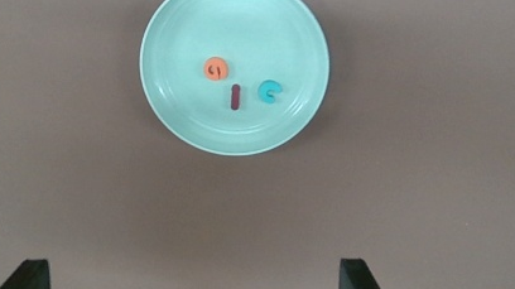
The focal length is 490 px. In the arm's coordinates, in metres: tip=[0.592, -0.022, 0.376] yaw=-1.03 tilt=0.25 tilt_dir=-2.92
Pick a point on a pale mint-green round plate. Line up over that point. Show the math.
Pale mint-green round plate: at (241, 19)
Going straight down, the gripper lands at: (246, 28)
Gap right in the picture ≈ -0.005 m
Gap up in the picture ≈ 0.010 m
Picture right, in the arm's axes = (cos(yaw), sin(yaw)) = (cos(-1.03), sin(-1.03)) = (0.515, -0.857)
Picture up, in the arm's axes = (-sin(yaw), cos(yaw)) = (0.857, 0.515)
Move = gap right × picture right + gap up × picture up = -0.005 × (0.515, -0.857) + 0.010 × (0.857, 0.515) = (0.006, 0.009) m
Target = tip + move = (0.592, -0.022) + (0.006, 0.009) = (0.598, -0.013) m
Distance to move = √(0.006² + 0.009²) = 0.011 m
Lined up before moving (within 0.02 m)? 0.011 < 0.02, so yes
